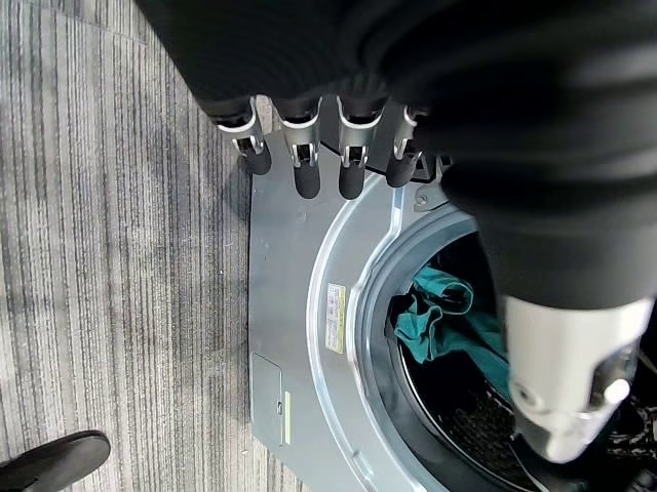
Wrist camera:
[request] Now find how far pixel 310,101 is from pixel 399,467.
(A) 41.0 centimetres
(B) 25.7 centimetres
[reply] A
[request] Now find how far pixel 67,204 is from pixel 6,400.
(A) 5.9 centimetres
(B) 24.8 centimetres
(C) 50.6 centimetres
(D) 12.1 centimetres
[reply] B
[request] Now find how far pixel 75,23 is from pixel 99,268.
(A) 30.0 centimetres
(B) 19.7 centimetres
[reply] A
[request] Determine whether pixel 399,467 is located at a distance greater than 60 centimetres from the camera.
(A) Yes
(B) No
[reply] B
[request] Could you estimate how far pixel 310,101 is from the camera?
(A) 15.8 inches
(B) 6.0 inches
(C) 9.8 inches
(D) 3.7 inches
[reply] D
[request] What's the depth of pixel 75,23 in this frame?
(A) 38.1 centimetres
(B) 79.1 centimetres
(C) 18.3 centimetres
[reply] A
